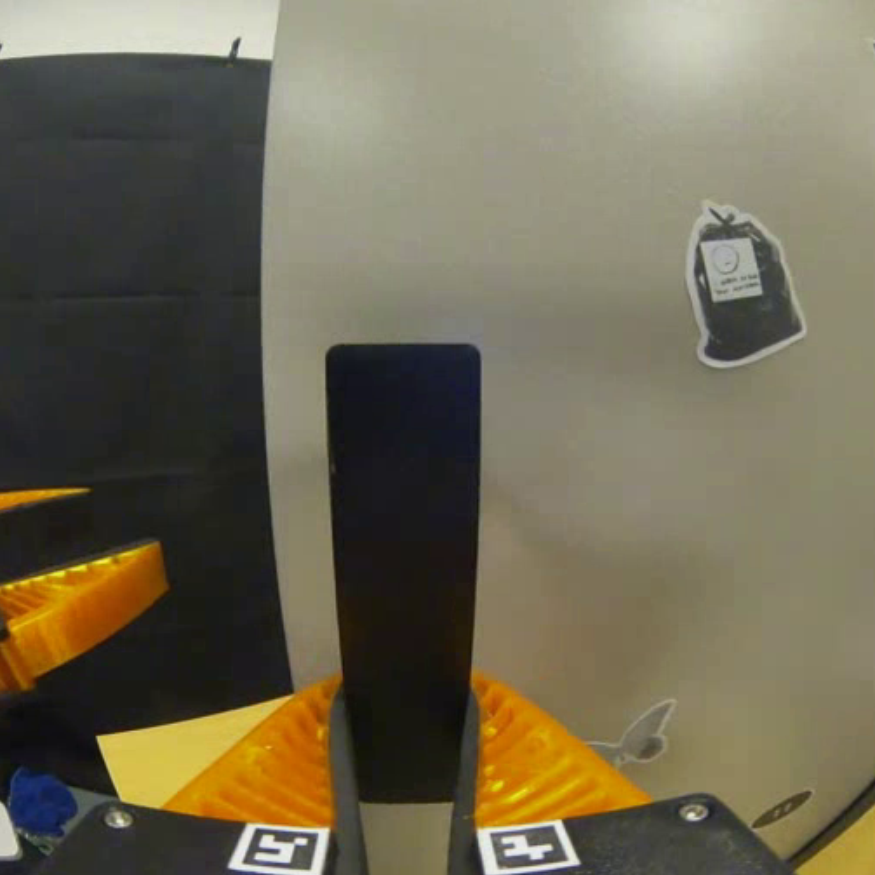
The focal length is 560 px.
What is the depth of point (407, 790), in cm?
11.3
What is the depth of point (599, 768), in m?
0.082
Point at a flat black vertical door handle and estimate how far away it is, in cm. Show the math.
Location: (406, 557)
Endpoints: (334, 574), (477, 574)
Size in pixels = 477 − 334 = 143 px
True size ≈ 2.9 cm
Depth = focal length × true size / size in pixels = 560 × 2.9 / 143 = 11.4 cm
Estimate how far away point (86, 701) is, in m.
0.503
